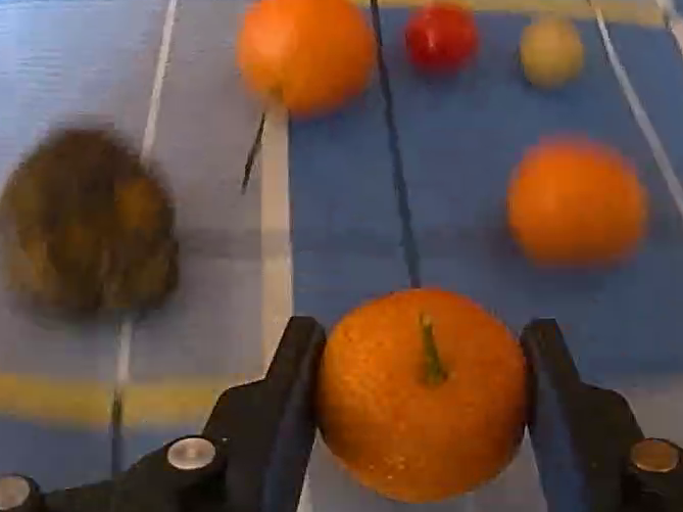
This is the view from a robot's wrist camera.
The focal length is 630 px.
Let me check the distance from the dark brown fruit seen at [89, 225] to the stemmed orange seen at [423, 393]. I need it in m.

0.091 m

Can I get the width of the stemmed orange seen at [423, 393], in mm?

35 mm

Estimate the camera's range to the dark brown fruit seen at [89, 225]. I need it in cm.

13.3 cm

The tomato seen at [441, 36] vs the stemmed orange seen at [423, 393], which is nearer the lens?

The stemmed orange

